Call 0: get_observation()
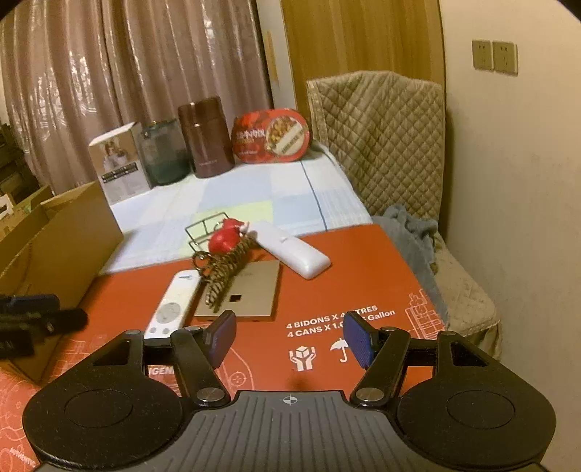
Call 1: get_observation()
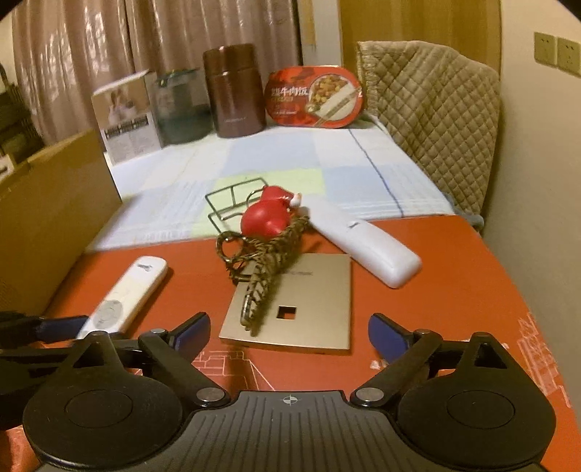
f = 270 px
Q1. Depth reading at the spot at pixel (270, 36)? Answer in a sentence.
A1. I'd say 107.7 cm.

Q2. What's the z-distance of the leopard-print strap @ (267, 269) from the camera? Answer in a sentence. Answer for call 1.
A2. The camera is 19.4 cm from the leopard-print strap @ (267, 269).

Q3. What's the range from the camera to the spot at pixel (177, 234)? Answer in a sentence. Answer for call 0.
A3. The spot at pixel (177, 234) sits about 43.9 cm away.

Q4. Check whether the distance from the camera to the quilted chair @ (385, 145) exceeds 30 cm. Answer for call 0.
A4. yes

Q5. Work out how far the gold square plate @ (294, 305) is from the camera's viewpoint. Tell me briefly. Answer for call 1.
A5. About 18.8 cm from the camera.

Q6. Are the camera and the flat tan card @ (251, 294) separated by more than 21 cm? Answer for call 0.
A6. yes

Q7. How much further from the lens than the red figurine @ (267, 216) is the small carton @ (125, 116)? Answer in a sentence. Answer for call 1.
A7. It's 22.6 cm deeper.

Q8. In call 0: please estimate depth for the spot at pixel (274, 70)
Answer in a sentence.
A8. The spot at pixel (274, 70) sits about 91.0 cm away.

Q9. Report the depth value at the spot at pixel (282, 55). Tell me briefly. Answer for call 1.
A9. Maybe 114.6 cm.

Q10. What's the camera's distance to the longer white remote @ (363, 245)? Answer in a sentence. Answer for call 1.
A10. I'd estimate 21.8 cm.

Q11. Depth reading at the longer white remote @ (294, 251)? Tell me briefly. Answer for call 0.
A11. 32.9 cm from the camera.

